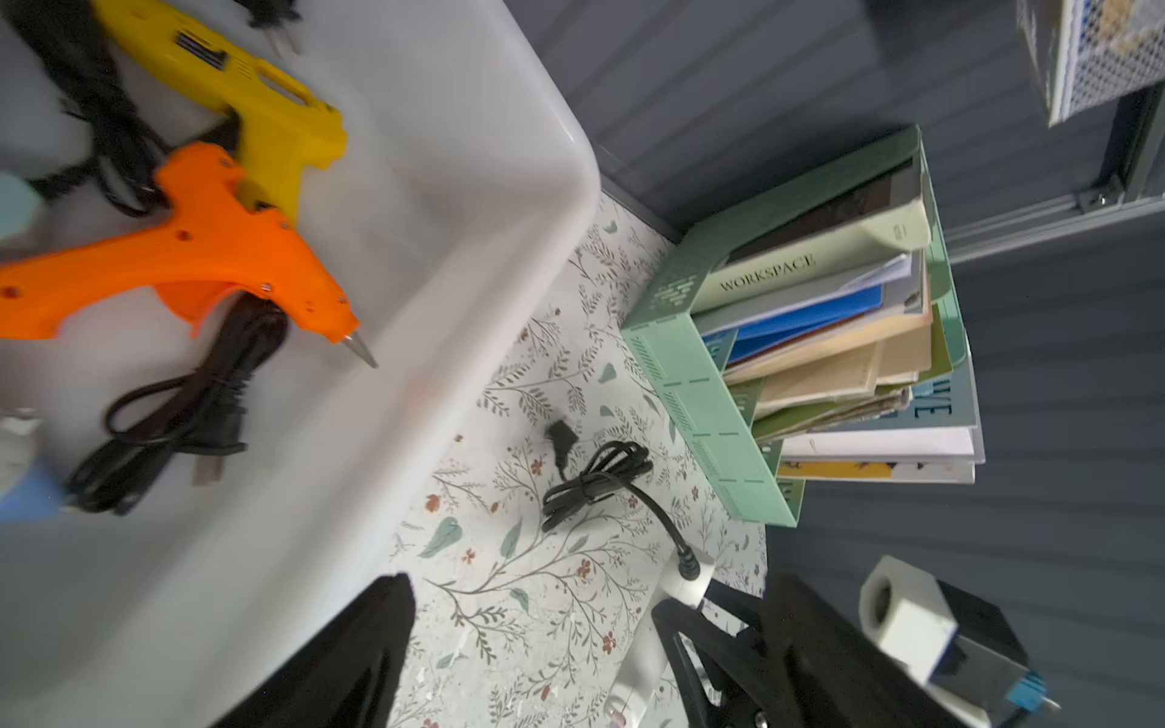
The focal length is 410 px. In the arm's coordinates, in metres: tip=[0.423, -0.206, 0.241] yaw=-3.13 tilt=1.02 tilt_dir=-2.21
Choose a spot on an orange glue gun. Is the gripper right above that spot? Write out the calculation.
Orange glue gun: at (220, 249)
Spot straight below the gripper: (326, 527)
Offset right in the picture ~ -0.076 m
Offset up in the picture ~ 0.127 m
Picture right, in the arm's axes = (cos(yaw), sin(yaw)) = (cos(-3.13), sin(-3.13)) = (-1.000, -0.012)
Picture up, in the arm's axes = (-sin(yaw), cos(yaw)) = (0.012, -1.000)
Move = offset right * picture right + offset up * picture up = -0.076 * (-1.000, -0.012) + 0.127 * (0.012, -1.000) = (0.078, -0.126) m
New position = tip + move = (0.423, -0.206) + (0.078, -0.126) = (0.501, -0.332) m
Distance to move = sqrt(0.078**2 + (-0.126)**2) = 0.148 m
Lined up (within 0.02 m)? 0.148 >= 0.02, so no
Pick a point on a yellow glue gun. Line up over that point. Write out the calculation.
Yellow glue gun: at (293, 134)
Spot straight below the gripper: (326, 527)
Offset right in the picture ~ -0.057 m
Offset up in the picture ~ 0.210 m
Picture right, in the arm's axes = (cos(yaw), sin(yaw)) = (cos(-3.13), sin(-3.13)) = (-1.000, -0.012)
Picture up, in the arm's axes = (-sin(yaw), cos(yaw)) = (0.012, -1.000)
Move = offset right * picture right + offset up * picture up = -0.057 * (-1.000, -0.012) + 0.210 * (0.012, -1.000) = (0.060, -0.209) m
New position = tip + move = (0.423, -0.206) + (0.060, -0.209) = (0.483, -0.415) m
Distance to move = sqrt(0.060**2 + (-0.209)**2) = 0.217 m
Lined up to begin with (within 0.02 m)? 0.217 >= 0.02, so no
